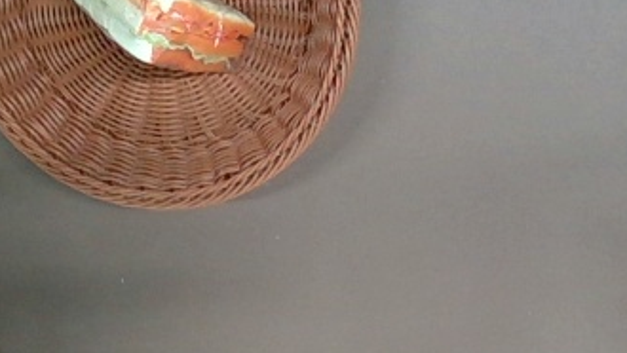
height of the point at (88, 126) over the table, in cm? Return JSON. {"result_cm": 1.9}
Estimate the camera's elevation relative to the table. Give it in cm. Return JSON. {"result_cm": 60.2}
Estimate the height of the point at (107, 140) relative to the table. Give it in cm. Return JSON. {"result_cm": 2.0}
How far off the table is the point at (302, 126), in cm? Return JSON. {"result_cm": 4.9}
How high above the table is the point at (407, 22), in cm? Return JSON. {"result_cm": 0.0}
